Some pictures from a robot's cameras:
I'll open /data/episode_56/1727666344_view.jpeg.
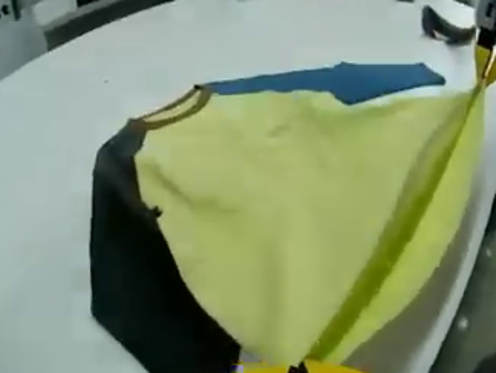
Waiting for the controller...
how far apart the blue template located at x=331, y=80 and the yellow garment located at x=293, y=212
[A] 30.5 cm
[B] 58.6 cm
[A]
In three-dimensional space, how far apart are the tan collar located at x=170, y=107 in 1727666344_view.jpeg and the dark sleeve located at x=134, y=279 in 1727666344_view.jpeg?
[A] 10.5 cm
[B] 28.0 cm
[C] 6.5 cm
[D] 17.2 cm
[B]
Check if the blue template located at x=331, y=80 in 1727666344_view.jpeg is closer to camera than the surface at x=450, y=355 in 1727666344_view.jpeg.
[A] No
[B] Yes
[A]
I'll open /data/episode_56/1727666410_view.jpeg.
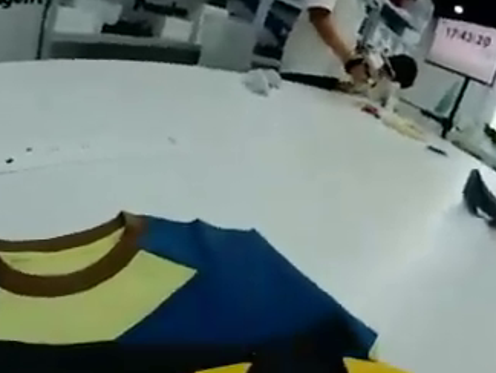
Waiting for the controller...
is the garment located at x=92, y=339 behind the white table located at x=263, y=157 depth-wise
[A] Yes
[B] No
[B]
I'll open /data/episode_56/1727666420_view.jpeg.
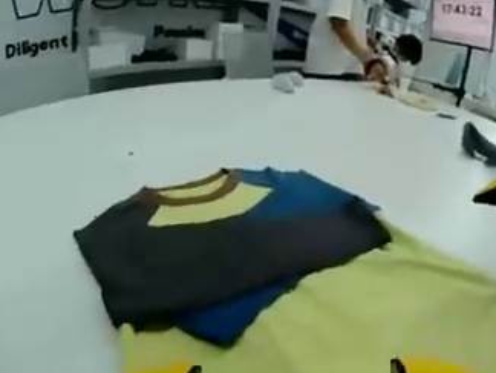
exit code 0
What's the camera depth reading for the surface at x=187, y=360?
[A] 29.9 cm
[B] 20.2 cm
[B]
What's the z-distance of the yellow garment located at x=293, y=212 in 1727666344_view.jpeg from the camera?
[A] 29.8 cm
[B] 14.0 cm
[A]
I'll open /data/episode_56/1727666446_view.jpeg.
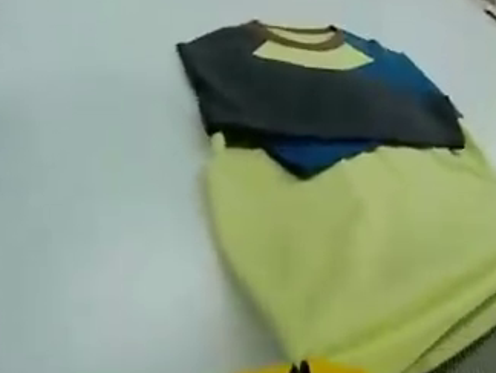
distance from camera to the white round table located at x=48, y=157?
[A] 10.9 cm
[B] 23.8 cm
[B]
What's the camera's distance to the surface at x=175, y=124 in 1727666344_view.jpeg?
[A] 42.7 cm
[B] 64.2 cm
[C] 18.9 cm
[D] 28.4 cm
[A]
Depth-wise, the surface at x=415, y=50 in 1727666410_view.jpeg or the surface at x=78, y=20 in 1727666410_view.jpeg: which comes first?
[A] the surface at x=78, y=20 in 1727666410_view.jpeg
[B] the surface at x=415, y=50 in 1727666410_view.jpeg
[A]
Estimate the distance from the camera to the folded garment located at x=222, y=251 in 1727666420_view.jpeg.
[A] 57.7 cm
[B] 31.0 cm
[B]
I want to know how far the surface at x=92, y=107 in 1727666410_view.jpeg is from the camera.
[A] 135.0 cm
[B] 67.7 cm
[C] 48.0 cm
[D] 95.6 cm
[C]
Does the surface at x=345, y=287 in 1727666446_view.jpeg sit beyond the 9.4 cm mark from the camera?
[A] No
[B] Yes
[B]
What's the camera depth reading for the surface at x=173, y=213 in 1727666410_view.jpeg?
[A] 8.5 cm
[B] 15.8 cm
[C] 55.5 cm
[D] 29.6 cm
[D]
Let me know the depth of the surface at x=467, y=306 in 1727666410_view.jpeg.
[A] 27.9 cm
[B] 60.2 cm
[A]
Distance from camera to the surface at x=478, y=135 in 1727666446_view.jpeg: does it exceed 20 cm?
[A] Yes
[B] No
[A]
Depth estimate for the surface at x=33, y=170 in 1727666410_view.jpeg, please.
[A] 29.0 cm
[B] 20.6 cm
[A]
